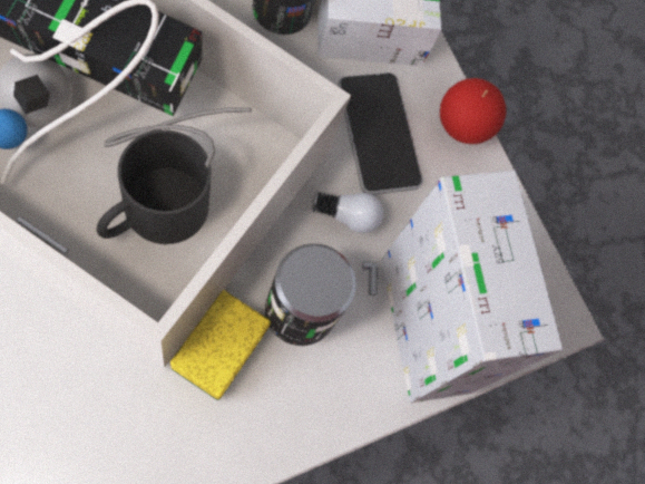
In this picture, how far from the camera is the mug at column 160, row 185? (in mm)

835 mm

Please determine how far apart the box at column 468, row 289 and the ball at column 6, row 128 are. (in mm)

463 mm

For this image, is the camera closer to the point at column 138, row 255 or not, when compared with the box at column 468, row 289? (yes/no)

no

